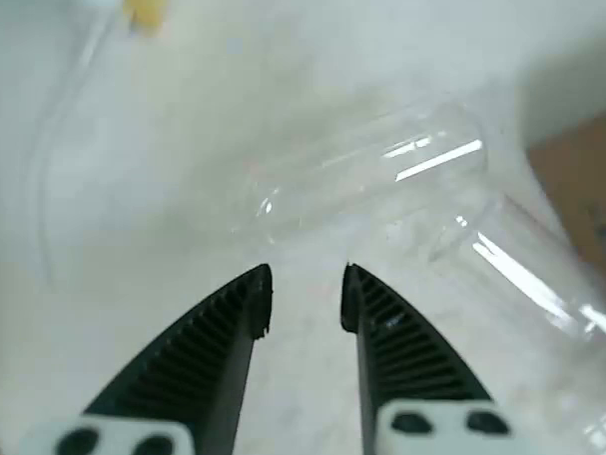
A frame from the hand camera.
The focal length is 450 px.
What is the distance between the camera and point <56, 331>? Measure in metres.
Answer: 0.188 m
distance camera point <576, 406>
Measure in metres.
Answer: 0.206 m
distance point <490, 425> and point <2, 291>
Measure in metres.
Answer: 0.192 m
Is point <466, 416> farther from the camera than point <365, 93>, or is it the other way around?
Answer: Point <365, 93>
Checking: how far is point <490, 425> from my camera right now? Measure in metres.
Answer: 0.076 m
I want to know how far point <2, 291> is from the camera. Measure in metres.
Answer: 0.189 m
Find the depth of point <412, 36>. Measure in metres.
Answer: 0.222 m
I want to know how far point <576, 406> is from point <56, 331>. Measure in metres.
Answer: 0.233 m
